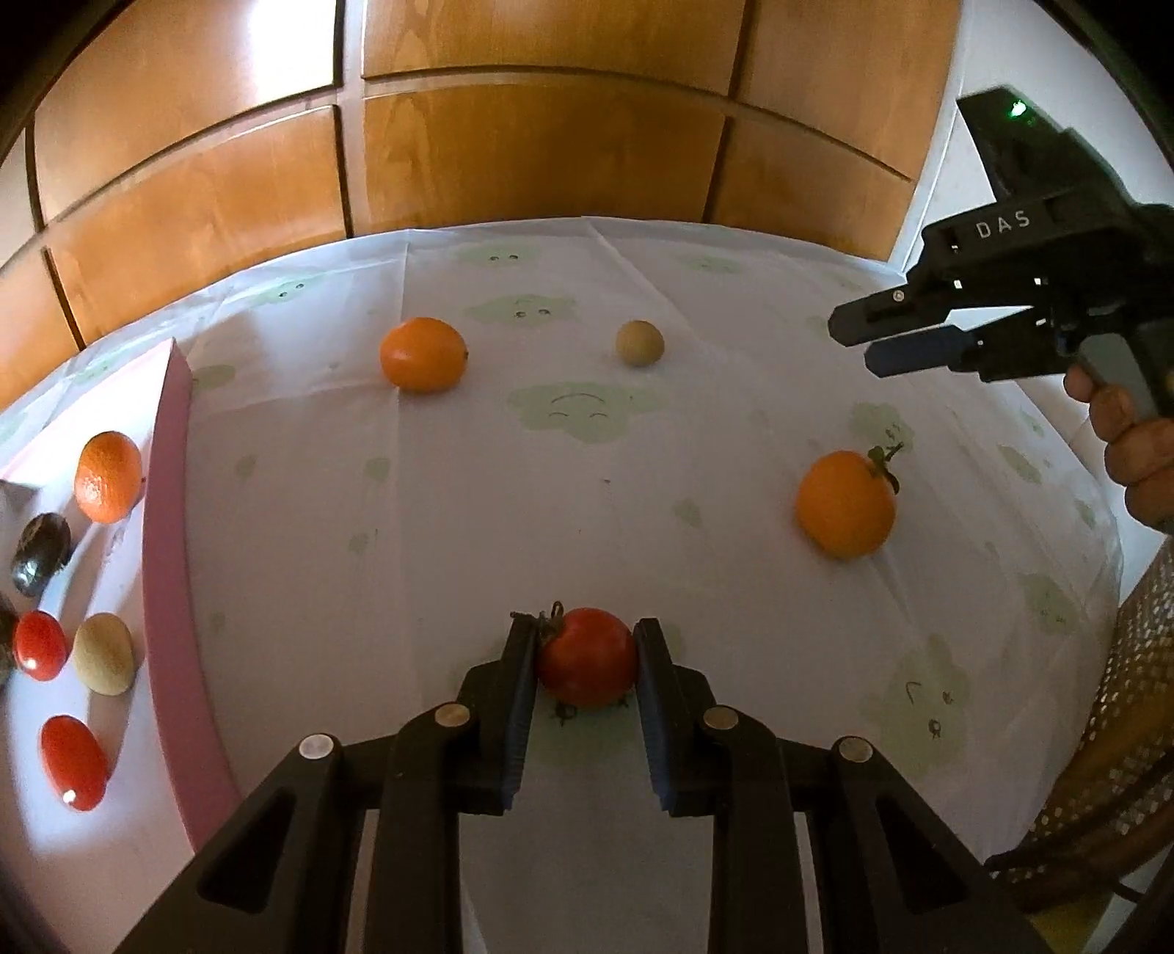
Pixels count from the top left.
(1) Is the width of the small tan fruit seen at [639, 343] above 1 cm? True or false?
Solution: true
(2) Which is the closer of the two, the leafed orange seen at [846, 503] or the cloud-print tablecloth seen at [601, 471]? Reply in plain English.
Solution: It's the leafed orange.
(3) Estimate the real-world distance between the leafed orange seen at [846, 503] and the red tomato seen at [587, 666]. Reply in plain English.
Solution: Somewhere around 10.7 cm.
